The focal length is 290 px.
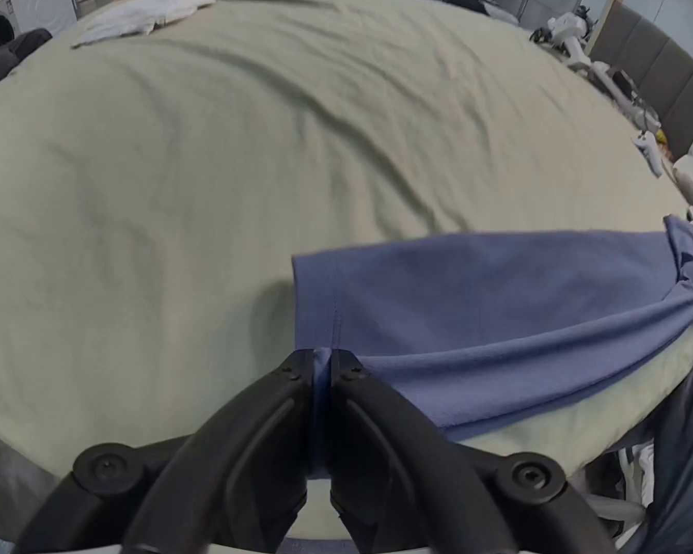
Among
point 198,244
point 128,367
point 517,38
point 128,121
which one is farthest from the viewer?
point 517,38

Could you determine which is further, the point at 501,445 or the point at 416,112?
the point at 416,112

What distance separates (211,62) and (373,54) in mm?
210

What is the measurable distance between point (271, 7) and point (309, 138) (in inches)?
16.90

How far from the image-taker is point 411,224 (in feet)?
0.648

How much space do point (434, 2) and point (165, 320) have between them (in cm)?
104.2

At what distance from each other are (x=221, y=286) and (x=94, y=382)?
100 mm

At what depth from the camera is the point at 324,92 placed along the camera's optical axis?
9.80 inches

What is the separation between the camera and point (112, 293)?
5.59 inches

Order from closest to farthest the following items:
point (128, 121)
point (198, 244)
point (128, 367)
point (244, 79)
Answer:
point (128, 367)
point (198, 244)
point (128, 121)
point (244, 79)

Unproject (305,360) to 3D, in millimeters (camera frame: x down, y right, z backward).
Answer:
(31, -14, -105)

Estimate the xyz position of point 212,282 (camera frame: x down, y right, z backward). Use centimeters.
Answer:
(0.5, -7.7, -15.8)

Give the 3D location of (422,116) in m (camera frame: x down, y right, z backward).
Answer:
(-0.158, 0.079, -0.256)

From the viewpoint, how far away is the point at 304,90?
0.806 ft

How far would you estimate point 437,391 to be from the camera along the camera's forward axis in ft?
0.470

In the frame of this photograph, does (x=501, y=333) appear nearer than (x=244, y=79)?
Yes

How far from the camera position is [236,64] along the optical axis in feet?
0.839

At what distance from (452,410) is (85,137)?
0.371 metres

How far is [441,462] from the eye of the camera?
0.184 ft

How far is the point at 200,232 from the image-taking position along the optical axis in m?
0.169

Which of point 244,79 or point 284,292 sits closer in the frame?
point 284,292

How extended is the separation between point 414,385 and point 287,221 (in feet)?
0.404

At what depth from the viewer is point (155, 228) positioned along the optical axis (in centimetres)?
16.4
